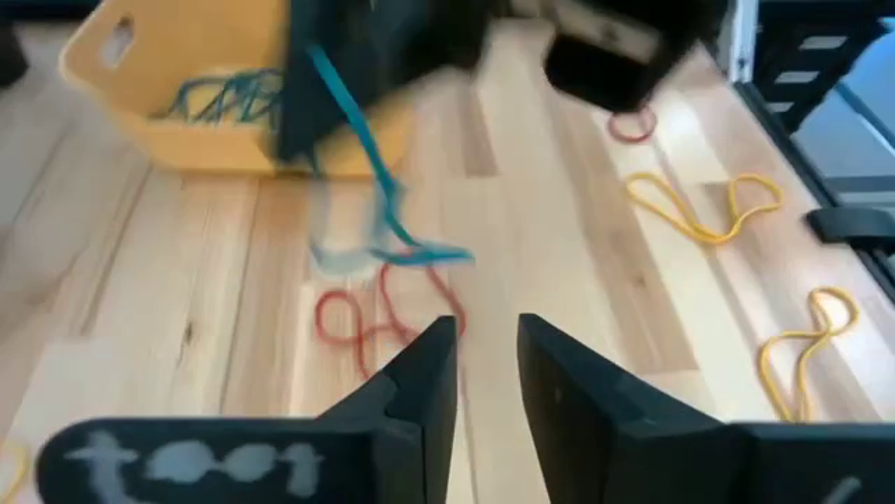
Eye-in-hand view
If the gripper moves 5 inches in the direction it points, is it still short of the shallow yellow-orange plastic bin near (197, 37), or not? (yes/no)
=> yes
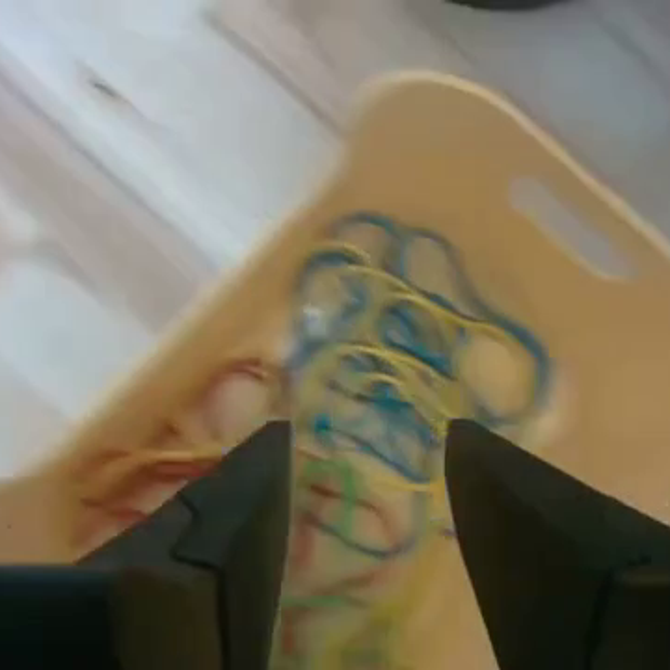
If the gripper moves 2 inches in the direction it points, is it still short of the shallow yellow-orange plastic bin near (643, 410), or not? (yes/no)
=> yes
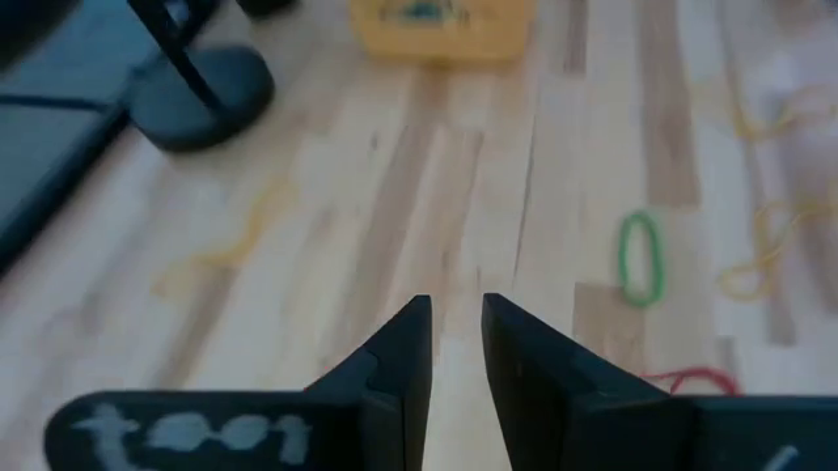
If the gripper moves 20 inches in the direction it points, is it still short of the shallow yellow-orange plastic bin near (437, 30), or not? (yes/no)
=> no
